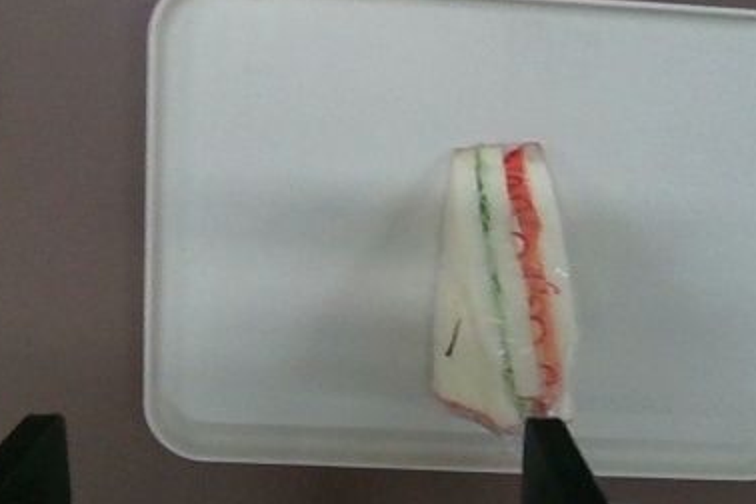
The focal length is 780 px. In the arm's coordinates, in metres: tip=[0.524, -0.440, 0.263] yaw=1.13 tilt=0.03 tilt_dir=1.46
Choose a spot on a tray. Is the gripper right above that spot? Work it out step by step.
Tray: pixel (295, 191)
Where the gripper would land: (322, 200)
Error right in the picture: about -0.015 m
Error up in the picture: about 0.005 m
Picture right, in the arm's axes = (cos(yaw), sin(yaw)) = (cos(1.13), sin(1.13)) = (0.427, 0.904)
Picture up, in the arm's axes = (-sin(yaw), cos(yaw)) = (-0.904, 0.427)
Move = error right * picture right + error up * picture up = -0.015 * (0.427, 0.904) + 0.005 * (-0.904, 0.427) = (-0.011, -0.011) m
Target = tip + move = (0.524, -0.440) + (-0.011, -0.011) = (0.513, -0.451) m
Length of the move = sqrt((-0.011)^2 + (-0.011)^2) = 0.016 m
Lined up (within 0.02 m)? 0.016 < 0.02, so yes
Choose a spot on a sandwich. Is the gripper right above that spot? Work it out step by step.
Sandwich: pixel (507, 289)
Where the gripper would land: (322, 200)
Error right in the picture: about 0.090 m
Error up in the picture: about -0.035 m
Picture right, in the arm's axes = (cos(yaw), sin(yaw)) = (cos(1.13), sin(1.13)) = (0.427, 0.904)
Picture up, in the arm's axes = (-sin(yaw), cos(yaw)) = (-0.904, 0.427)
Move = error right * picture right + error up * picture up = 0.090 * (0.427, 0.904) + (-0.035) * (-0.904, 0.427) = (0.070, 0.066) m
Target = tip + move = (0.524, -0.440) + (0.070, 0.066) = (0.594, -0.374) m
Length of the move = sqrt(0.070^2 + 0.066^2) = 0.096 m
Lined up (within 0.02 m)? 0.096 >= 0.02, so no
